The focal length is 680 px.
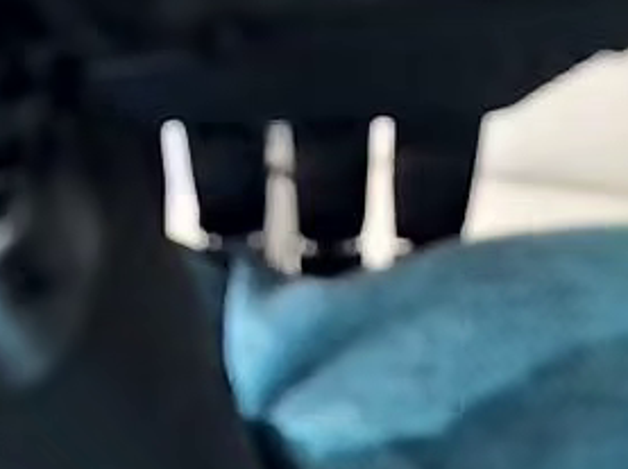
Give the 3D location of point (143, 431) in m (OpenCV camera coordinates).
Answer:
(-0.019, 0.022, 0.076)

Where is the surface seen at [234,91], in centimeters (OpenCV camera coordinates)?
(-0.8, -1.4, 6.8)

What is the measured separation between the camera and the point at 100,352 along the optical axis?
0.229ft

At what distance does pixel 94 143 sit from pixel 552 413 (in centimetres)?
7.6

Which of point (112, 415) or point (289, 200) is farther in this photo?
point (289, 200)

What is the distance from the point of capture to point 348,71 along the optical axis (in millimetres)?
66

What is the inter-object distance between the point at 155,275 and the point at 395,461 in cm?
5.0

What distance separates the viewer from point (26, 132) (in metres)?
0.065

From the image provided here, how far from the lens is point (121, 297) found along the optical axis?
72mm

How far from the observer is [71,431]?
0.070 metres

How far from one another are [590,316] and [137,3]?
8.0 cm

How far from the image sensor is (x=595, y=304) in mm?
105

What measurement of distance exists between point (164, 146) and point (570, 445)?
72 millimetres

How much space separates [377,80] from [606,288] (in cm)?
6.0

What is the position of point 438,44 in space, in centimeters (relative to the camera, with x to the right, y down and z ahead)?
(1.1, -1.7, 6.3)

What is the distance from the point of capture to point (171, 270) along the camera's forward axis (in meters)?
0.078

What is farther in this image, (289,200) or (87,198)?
(289,200)

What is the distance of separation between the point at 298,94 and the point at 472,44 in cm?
1.7

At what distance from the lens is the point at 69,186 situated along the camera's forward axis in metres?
0.067

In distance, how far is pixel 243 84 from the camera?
67 mm

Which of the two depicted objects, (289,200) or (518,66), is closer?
(518,66)
